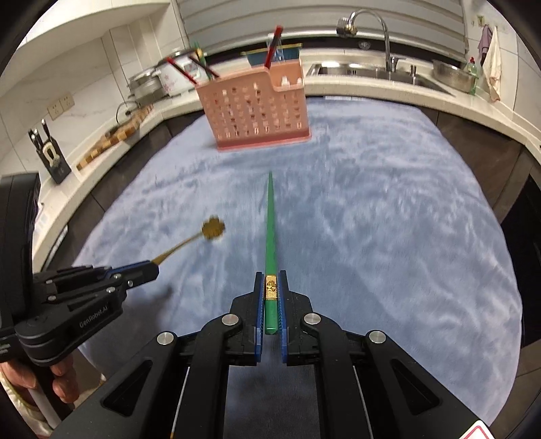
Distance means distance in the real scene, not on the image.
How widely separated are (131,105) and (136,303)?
4.448ft

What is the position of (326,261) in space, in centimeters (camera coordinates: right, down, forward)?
(5.2, 3.3, 19.3)

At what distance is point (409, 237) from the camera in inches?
7.27

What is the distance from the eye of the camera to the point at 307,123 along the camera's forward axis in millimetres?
334

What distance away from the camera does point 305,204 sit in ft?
0.80

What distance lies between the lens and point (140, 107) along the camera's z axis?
897 mm

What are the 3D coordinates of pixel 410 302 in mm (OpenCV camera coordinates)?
(122, 66, 146)

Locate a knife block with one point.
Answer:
[50, 158]

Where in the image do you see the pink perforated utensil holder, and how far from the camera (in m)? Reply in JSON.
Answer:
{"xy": [254, 108], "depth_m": 0.312}

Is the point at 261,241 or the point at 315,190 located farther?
the point at 315,190

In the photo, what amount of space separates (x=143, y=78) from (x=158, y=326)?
1195 mm

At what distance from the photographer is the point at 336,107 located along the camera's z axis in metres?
0.44

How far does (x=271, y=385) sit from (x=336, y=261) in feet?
0.41

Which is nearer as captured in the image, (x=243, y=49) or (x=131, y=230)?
(x=131, y=230)

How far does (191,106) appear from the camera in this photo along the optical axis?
632 millimetres

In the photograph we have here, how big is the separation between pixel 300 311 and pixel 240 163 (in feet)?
0.96

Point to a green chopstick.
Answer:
[270, 216]

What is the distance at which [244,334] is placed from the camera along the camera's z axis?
7.1cm

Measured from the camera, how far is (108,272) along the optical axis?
0.14m

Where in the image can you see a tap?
(387, 47)

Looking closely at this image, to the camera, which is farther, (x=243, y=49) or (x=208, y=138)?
(x=243, y=49)
